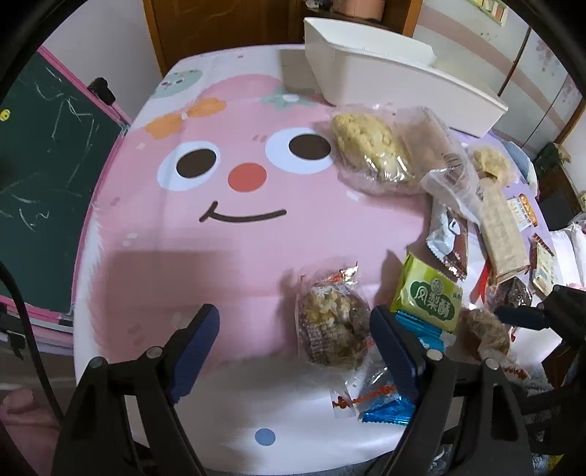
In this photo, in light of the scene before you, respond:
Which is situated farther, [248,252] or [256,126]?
[256,126]

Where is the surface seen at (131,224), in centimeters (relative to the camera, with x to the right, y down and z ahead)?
(-14.3, -2.1, 16.5)

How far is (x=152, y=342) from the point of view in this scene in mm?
129

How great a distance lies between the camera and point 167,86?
10.65 inches

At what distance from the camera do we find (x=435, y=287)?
0.438 feet

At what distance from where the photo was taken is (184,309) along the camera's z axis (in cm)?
14.0

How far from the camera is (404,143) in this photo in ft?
0.59

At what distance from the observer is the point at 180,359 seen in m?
0.07

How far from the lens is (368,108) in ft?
0.66

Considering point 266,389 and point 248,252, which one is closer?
point 266,389

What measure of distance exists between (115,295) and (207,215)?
0.342 ft

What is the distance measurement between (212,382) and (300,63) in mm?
454

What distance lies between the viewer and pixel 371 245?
163 mm

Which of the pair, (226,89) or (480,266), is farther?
(226,89)

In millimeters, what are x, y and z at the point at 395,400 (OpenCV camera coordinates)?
(62, 91, 102)

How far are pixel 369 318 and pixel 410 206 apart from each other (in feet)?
0.38

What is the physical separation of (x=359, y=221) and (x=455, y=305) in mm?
101
